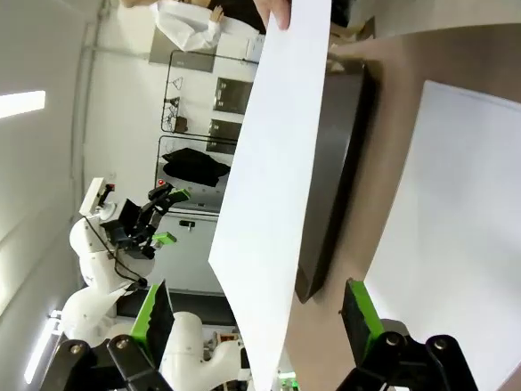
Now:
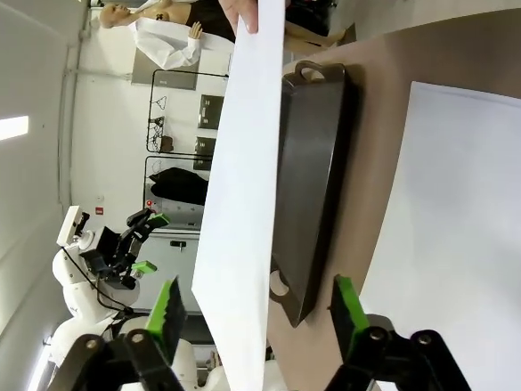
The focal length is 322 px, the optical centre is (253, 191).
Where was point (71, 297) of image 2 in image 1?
[88, 267]
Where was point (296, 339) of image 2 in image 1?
[302, 317]
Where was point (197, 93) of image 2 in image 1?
[213, 75]
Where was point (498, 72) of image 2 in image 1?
[502, 79]
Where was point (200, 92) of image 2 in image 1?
[217, 74]
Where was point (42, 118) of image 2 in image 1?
[58, 94]
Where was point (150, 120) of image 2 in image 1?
[166, 100]
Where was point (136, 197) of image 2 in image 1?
[148, 175]
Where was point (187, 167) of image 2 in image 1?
[200, 149]
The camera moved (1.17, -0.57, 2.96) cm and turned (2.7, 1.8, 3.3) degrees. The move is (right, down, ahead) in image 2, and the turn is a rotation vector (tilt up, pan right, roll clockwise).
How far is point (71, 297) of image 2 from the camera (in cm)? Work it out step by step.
Match in image 1: (88, 267)
Lens distortion: too large to triangulate
Estimated depth ≈ 55.5 cm
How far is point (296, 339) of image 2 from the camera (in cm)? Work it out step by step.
Match in image 1: (302, 317)
Lens distortion: too large to triangulate
Estimated depth ≈ 52.0 cm
